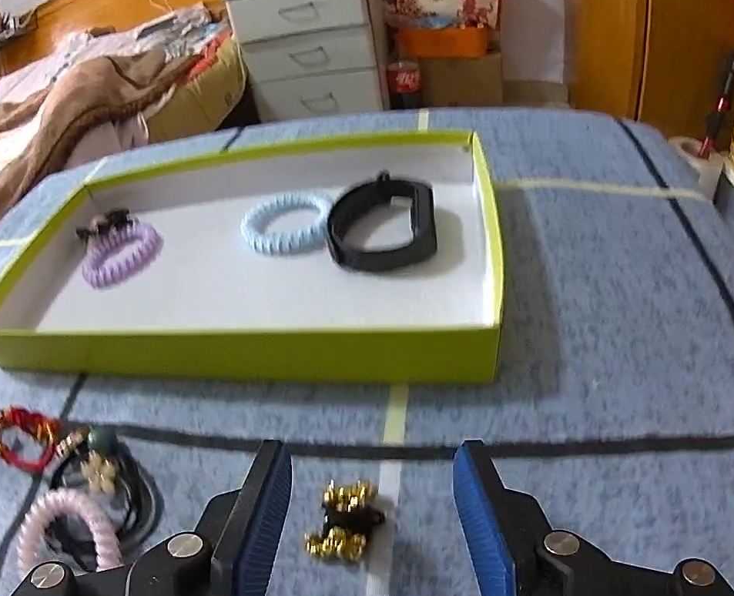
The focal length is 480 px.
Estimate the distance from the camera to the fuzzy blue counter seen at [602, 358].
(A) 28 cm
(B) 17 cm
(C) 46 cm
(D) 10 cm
B
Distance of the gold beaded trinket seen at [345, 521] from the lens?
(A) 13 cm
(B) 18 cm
A
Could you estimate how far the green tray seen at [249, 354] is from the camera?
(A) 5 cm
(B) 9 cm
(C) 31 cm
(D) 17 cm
D
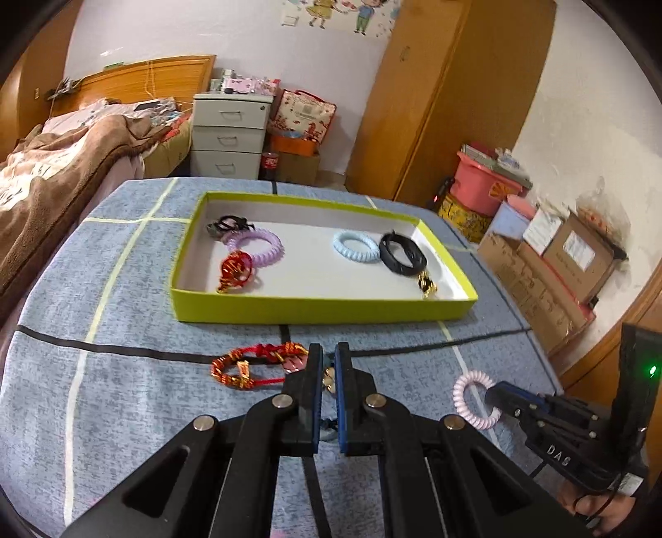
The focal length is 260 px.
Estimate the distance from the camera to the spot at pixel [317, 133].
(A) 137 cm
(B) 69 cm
A
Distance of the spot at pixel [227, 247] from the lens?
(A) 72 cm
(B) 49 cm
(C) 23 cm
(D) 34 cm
C
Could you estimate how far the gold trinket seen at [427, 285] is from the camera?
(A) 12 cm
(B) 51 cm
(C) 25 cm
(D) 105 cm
C
